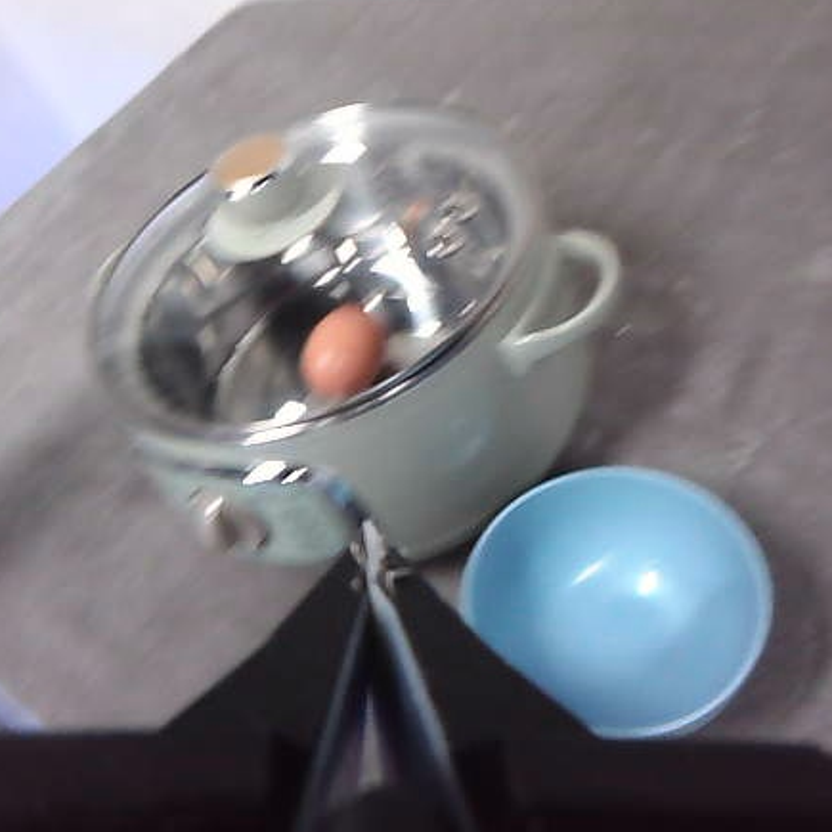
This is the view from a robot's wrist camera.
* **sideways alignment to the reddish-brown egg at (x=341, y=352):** Left: 16 millimetres
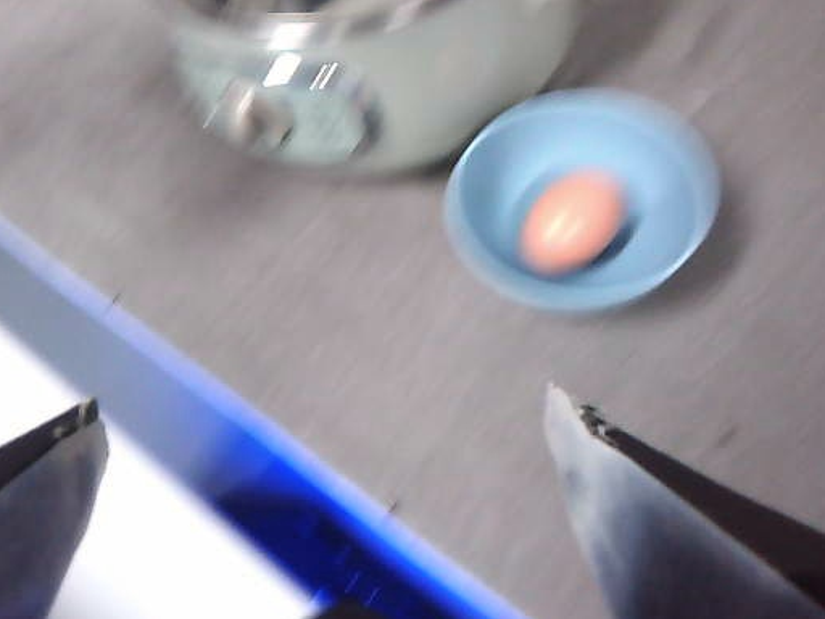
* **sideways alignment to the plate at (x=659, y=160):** Right: 166 millimetres
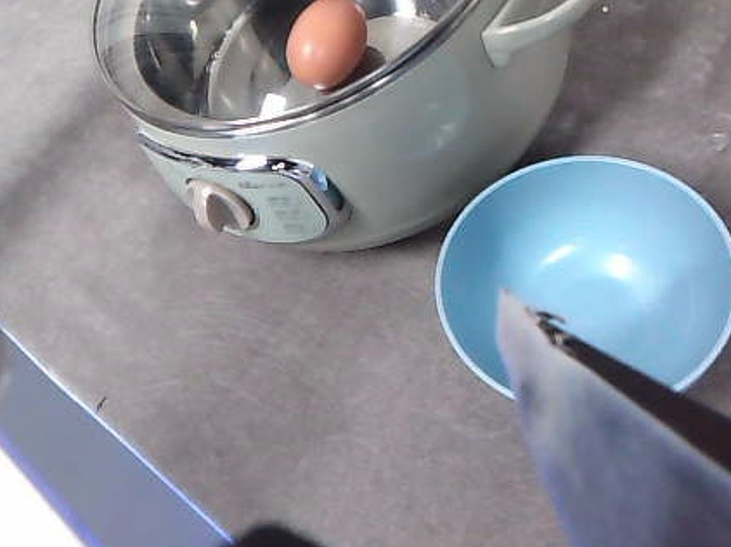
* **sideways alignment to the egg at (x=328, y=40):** Right: 39 millimetres
